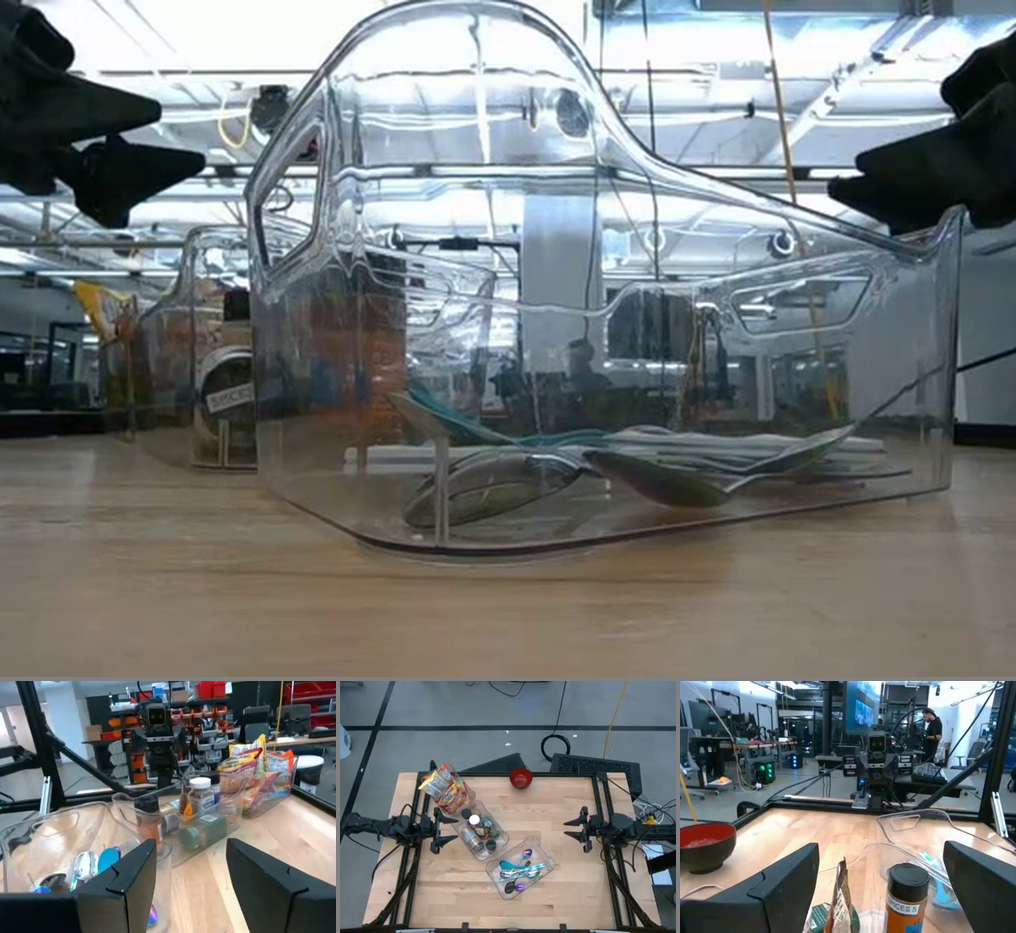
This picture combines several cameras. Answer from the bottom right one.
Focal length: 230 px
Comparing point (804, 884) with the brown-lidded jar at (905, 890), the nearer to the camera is point (804, 884).
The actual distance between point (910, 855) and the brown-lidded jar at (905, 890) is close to 0.3 metres.
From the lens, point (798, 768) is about 5.5 metres away.
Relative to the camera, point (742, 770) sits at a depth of 4.3 metres.
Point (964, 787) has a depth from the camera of 0.9 metres.
